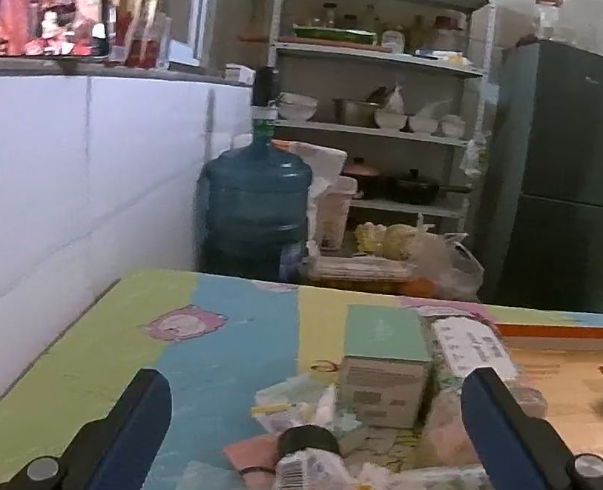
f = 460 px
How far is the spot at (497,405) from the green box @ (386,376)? 239 mm
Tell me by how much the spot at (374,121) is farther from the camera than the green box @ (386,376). 1753 mm
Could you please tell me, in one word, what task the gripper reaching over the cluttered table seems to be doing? Grasping
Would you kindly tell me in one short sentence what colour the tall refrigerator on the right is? The refrigerator is dark grey.
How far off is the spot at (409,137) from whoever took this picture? 2007 mm
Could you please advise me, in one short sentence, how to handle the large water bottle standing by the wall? Keep it upright and lift it with a firm, two-handed grip, as it may be heavy.
